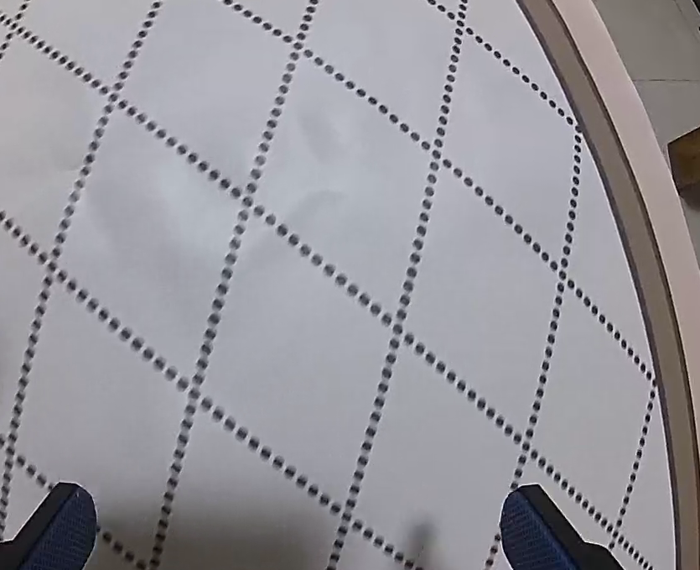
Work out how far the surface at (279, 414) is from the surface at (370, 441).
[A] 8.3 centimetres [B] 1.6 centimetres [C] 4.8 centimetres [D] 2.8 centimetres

[D]

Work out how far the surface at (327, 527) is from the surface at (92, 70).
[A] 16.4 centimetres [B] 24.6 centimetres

[A]

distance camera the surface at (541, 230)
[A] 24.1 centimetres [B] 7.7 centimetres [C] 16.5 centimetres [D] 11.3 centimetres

[C]

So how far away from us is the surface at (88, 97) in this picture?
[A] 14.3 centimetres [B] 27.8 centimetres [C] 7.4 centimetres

[A]

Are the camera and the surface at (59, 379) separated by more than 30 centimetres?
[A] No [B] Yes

[A]

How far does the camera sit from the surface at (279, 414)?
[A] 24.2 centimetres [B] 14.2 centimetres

[B]

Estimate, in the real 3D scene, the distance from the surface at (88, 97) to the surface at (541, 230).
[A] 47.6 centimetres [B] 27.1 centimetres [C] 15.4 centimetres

[C]

